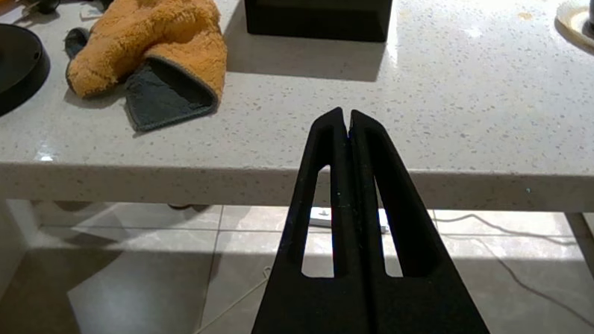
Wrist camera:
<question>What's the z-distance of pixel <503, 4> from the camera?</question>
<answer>53 cm.</answer>
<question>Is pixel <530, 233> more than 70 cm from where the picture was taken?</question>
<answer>Yep.</answer>
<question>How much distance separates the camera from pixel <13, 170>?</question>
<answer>36 cm.</answer>
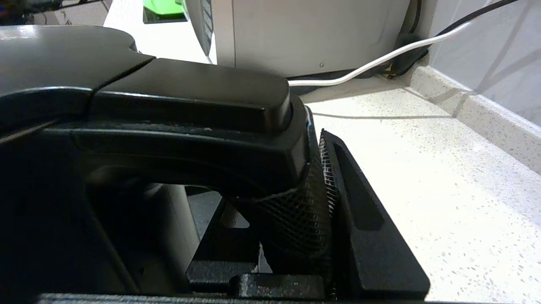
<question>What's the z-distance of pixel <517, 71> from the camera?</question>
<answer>36 cm.</answer>
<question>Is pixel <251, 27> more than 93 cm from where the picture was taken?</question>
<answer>Nope.</answer>
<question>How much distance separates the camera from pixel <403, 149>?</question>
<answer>38 cm.</answer>
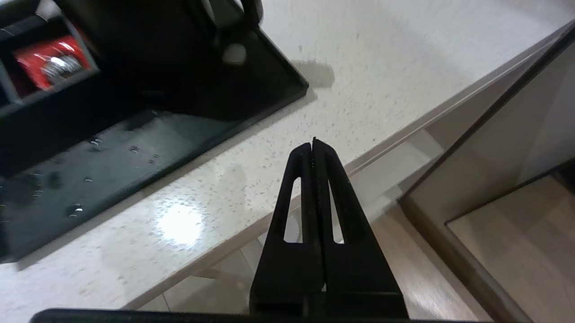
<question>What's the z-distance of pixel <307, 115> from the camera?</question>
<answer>33 cm.</answer>
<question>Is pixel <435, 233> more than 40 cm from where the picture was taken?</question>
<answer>Yep.</answer>
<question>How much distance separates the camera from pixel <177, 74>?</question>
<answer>32 cm.</answer>
